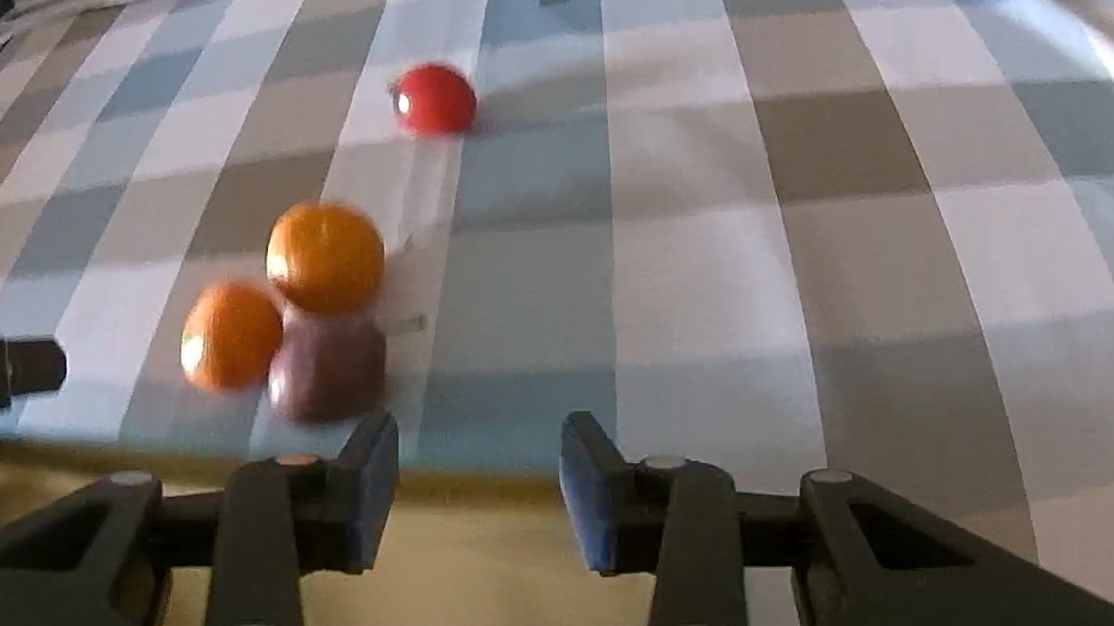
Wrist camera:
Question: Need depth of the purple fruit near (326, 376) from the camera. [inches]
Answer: 9.3

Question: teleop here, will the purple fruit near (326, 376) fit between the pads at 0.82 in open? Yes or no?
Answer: No.

